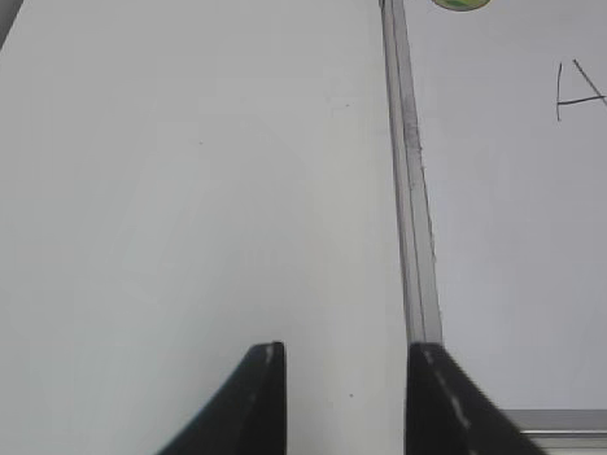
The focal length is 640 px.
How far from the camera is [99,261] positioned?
1.384ft

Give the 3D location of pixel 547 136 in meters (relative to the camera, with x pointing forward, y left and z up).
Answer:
(0.458, -0.177, 0.066)

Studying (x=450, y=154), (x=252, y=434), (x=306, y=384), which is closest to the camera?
(x=252, y=434)

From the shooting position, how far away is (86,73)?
21.23 inches

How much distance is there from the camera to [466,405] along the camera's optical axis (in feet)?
0.301

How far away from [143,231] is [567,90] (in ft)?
1.089

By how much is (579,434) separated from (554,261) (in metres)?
0.107

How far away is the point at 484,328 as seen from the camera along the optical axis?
372mm

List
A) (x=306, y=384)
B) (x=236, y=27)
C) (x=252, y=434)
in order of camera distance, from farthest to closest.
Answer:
1. (x=236, y=27)
2. (x=306, y=384)
3. (x=252, y=434)

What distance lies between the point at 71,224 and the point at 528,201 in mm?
309

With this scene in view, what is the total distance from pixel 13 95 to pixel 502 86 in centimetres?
39.1

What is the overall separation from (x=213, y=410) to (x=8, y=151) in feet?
1.493

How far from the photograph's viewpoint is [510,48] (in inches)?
20.41

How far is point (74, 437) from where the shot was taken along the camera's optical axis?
1.156ft

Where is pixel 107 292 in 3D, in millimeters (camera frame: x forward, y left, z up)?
(407, 123, -41)

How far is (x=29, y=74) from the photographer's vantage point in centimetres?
54.2

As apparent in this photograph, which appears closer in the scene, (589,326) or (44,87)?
(589,326)

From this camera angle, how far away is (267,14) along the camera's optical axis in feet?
1.883

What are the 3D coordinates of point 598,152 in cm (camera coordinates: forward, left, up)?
(44.5, -20.8, 5.3)

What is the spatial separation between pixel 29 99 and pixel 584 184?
42.8 centimetres

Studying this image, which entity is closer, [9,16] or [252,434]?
[252,434]

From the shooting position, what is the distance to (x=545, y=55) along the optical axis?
51.0cm
